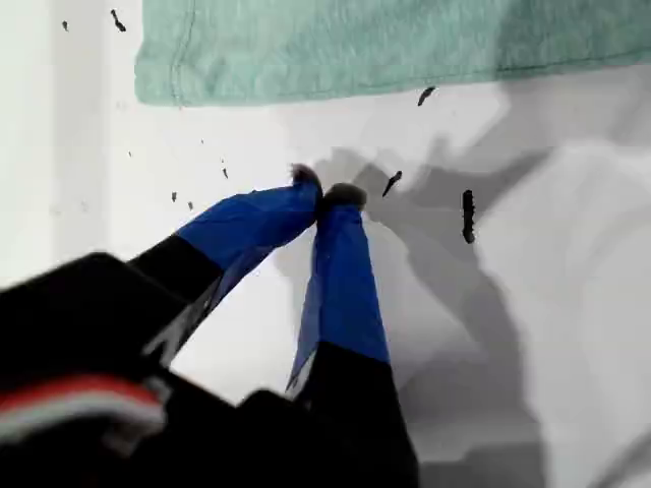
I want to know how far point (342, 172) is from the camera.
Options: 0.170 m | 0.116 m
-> 0.170 m
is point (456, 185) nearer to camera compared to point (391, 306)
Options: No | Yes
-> Yes
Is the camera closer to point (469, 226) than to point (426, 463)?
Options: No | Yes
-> Yes
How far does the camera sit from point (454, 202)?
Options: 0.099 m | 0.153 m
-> 0.153 m
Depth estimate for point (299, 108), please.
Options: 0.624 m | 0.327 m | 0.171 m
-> 0.171 m
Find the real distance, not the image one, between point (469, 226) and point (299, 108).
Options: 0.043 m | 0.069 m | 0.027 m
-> 0.069 m
